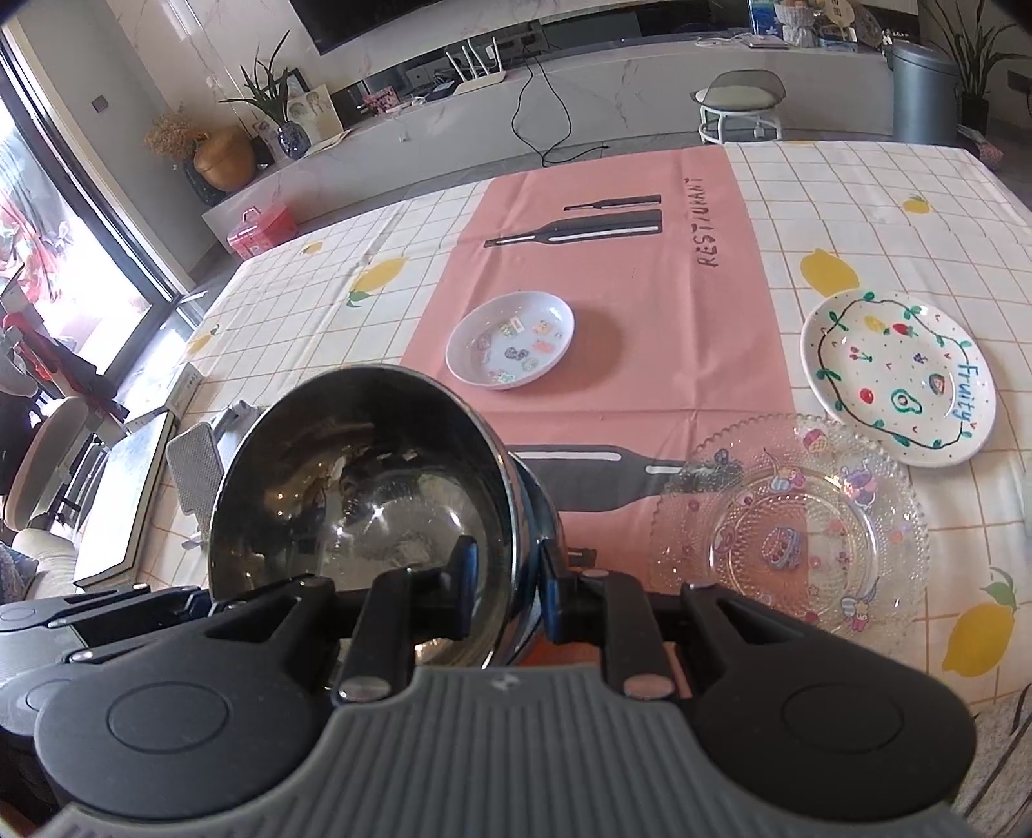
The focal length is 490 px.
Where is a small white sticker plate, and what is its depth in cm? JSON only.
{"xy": [511, 339], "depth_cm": 35.7}
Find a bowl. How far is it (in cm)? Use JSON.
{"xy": [362, 490], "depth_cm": 17.0}
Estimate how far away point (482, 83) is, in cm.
139.5
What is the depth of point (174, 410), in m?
0.480
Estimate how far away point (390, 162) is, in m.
1.673
